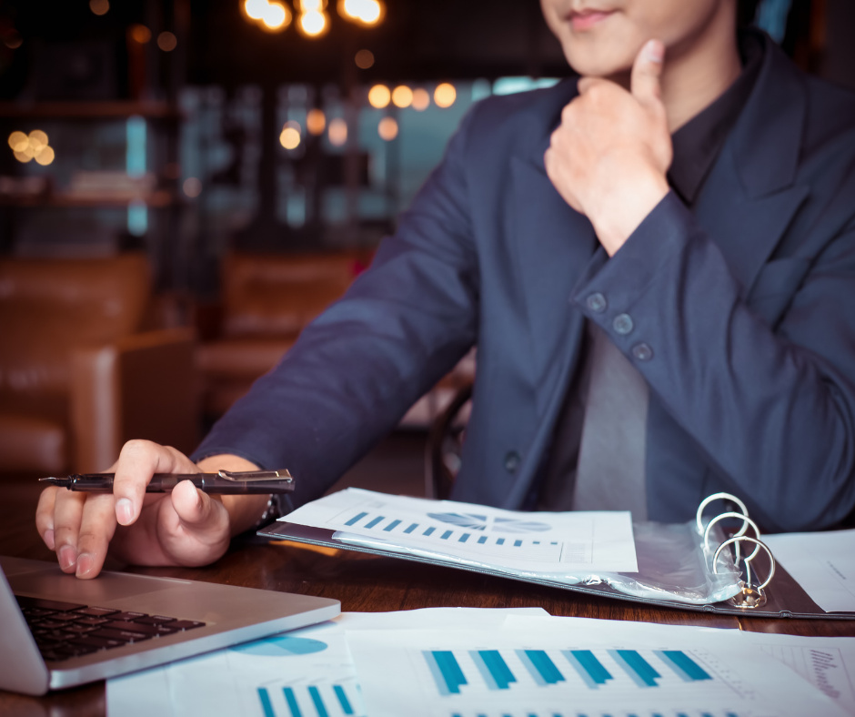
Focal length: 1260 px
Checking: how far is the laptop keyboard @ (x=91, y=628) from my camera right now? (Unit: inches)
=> Estimated at 25.0 inches.
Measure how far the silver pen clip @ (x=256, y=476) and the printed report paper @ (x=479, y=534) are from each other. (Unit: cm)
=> About 14.2 centimetres, straight-line.
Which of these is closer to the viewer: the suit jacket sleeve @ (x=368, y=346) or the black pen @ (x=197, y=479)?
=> The black pen is closest.
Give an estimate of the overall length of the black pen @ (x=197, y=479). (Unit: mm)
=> I make the black pen @ (x=197, y=479) about 146 millimetres.
